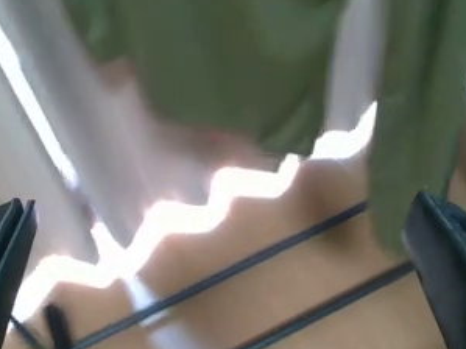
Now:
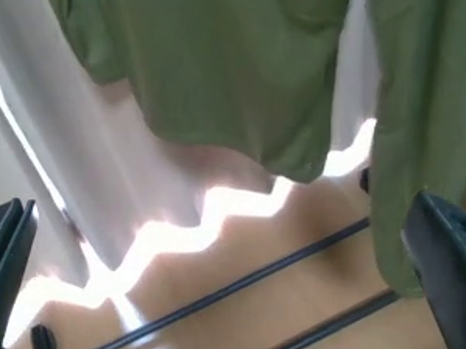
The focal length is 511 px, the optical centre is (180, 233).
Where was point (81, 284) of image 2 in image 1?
[93, 262]
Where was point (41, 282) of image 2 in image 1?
[54, 261]
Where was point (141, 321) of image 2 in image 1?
[150, 299]
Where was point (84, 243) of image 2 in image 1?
[96, 222]
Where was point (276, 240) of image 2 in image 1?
[282, 221]
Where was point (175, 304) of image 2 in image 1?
[184, 282]
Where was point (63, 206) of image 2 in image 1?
[74, 185]
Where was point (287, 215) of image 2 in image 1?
[293, 195]
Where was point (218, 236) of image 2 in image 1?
[226, 216]
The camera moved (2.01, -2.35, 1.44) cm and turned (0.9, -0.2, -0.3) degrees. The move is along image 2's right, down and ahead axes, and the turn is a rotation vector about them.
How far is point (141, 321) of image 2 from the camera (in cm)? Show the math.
In image 1: (150, 299)
Lens distortion: small
Without the rotation = (150, 299) rotated by (-0.9, 0.2, 0.3) degrees = (151, 307)
Parallax in y = 307 - 321 = -14 px
Pixels from centre = 307 - 233 = 74 px
Depth = (focal length × move down - pixels from centre × move ahead) / parallax = (511 × (-2.35) - 74 × 1.44) / (-14) = (-1200.85 - 106.56) / (-14) = -1307.41 / (-14) = 93.4 cm
